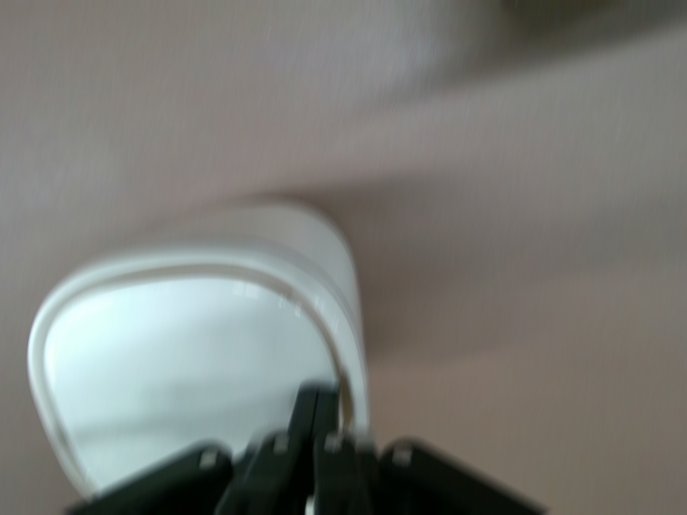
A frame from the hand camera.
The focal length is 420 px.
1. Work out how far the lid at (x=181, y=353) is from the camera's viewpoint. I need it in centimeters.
15.2
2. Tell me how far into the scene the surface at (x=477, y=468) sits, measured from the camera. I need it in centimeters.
33.5
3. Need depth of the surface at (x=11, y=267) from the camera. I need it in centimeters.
29.4
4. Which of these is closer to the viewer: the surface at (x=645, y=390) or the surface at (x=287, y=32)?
surface at (x=287, y=32)
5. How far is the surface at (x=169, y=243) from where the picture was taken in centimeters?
15.4
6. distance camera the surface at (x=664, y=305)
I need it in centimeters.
28.8
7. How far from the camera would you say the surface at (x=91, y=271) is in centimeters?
14.9
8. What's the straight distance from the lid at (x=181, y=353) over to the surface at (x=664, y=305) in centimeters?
31.5
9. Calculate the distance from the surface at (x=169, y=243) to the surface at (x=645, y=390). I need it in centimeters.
34.7
